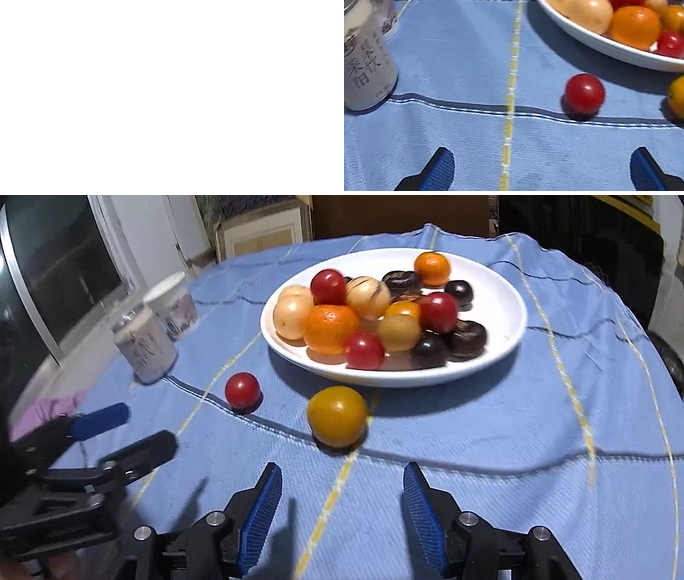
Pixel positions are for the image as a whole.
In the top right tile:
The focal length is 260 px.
**gripper aperture needed for the red tomato seen at 584,93?**
About 2.8cm

**How far away does the red tomato seen at 584,93 sit from the point where this was shot?**
About 17.5cm

**Depth to the white drink can seen at 351,53, please.**
About 14.5cm

